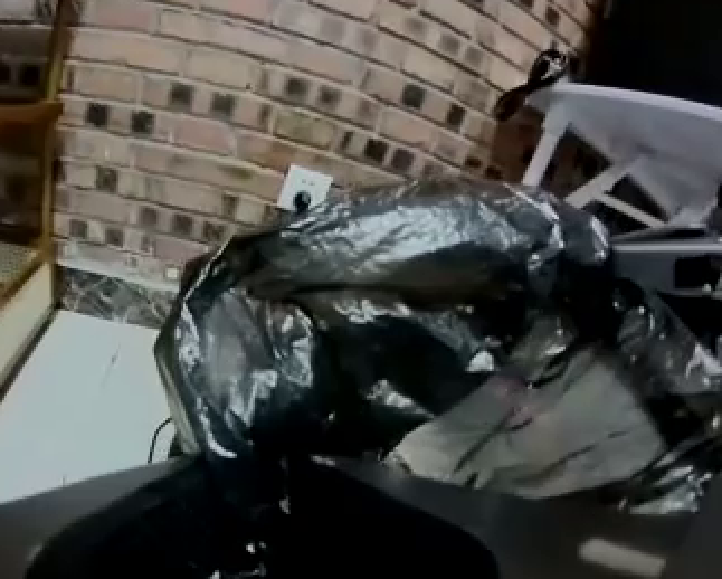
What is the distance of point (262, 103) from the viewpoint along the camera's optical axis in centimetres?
53.2

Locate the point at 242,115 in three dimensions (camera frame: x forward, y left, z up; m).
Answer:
(0.529, 0.191, 0.311)

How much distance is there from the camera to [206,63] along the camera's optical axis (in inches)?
18.31

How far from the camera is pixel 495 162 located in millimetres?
734

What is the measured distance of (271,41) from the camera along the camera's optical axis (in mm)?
485

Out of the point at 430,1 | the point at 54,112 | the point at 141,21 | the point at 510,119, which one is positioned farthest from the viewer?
the point at 510,119

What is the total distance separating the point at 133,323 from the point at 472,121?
0.846 meters

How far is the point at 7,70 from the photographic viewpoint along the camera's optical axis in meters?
0.318

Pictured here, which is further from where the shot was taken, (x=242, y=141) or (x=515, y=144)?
(x=515, y=144)

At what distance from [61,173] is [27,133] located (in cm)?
10.4

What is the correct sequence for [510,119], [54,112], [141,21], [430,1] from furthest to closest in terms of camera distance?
[510,119] > [430,1] > [141,21] > [54,112]

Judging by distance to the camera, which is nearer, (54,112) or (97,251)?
(54,112)

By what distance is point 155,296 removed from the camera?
623 millimetres

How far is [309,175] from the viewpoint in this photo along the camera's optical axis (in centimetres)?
61.4

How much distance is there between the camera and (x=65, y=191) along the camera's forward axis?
1.532ft

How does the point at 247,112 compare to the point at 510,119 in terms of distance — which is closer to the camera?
the point at 247,112

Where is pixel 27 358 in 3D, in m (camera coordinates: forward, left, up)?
(0.417, 0.601, -0.135)

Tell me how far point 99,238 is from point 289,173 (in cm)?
41.0

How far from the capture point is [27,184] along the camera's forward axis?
0.425 meters

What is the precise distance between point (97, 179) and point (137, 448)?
1.637 ft

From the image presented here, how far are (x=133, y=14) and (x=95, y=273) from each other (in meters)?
0.511

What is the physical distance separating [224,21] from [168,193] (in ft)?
1.066

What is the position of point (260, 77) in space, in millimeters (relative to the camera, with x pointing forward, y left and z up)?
(509, 150, 368)
